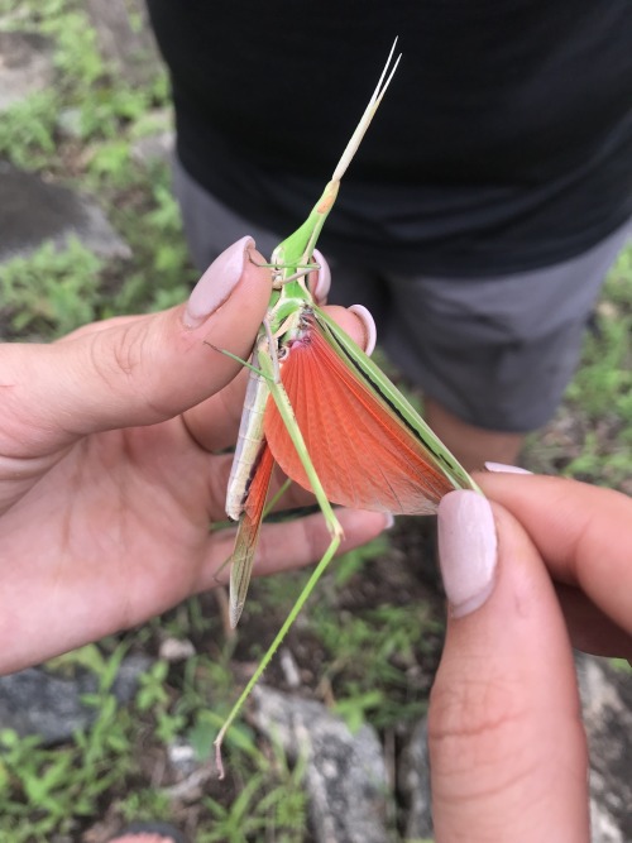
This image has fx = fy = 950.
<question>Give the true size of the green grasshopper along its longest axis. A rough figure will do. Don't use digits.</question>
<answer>Four inches</answer>
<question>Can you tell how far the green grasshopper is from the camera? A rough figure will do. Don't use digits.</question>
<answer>Five inches</answer>
